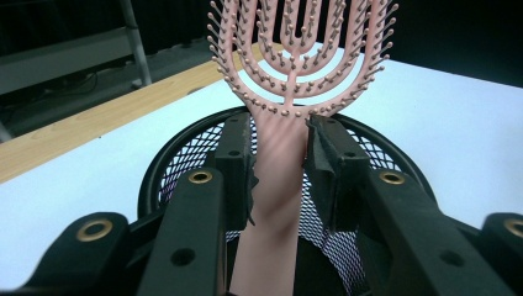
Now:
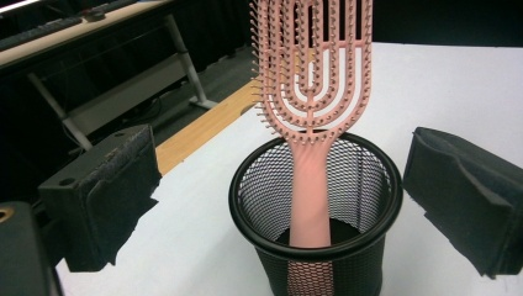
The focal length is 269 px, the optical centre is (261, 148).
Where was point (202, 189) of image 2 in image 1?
[120, 175]
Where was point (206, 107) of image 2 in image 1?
hidden
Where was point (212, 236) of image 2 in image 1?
hidden
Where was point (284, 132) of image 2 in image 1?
[250, 98]
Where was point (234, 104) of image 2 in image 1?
[182, 83]
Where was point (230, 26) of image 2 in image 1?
[190, 14]
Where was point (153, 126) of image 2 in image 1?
[82, 103]
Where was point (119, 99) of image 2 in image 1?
[42, 63]
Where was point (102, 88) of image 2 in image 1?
[21, 45]
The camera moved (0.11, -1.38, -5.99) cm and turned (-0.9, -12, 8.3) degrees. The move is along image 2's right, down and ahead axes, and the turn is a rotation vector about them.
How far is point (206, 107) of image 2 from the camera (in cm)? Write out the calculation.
In image 1: hidden, so can't triangulate
Estimated depth ≈ 187.0 cm
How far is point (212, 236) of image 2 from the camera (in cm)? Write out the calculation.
In image 1: hidden, so can't triangulate
Estimated depth ≈ 25.2 cm
